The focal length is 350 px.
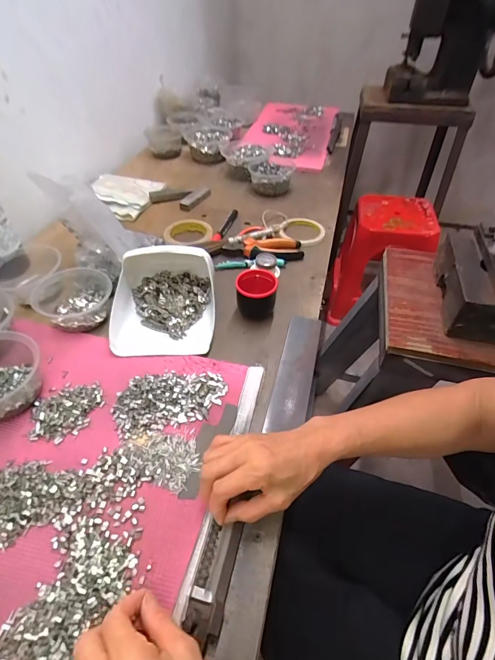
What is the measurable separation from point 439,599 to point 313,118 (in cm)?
131.2

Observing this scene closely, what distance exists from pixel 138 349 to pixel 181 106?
90.7cm

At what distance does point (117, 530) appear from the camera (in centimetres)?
35.0

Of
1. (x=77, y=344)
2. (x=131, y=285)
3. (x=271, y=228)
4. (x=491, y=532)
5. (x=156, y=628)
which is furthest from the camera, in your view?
(x=271, y=228)

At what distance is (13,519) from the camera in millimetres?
353

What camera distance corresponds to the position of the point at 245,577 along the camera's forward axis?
1.100 ft

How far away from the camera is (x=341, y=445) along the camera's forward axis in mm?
355

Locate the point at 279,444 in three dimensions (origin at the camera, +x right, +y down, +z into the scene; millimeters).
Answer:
(31, 112, 344)

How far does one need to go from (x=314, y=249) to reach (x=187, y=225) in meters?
0.266

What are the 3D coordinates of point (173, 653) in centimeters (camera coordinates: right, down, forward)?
(-5.3, 23.1, 25.1)

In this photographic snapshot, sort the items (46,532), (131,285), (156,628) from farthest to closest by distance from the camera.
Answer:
(131,285) → (46,532) → (156,628)

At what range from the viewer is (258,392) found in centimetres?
46.6

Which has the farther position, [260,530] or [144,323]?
[144,323]

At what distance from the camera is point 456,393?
1.303 ft

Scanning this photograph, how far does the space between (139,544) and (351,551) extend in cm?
34.1

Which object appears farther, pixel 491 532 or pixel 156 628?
pixel 491 532

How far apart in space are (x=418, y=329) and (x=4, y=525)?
623mm

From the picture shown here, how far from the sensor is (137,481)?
38.3 centimetres

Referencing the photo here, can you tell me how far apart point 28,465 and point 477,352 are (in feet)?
2.134

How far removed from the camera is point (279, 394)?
467 millimetres

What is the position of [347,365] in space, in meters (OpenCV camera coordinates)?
(0.310, 0.109, 1.087)

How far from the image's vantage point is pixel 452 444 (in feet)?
1.268

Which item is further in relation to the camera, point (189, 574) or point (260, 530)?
point (260, 530)
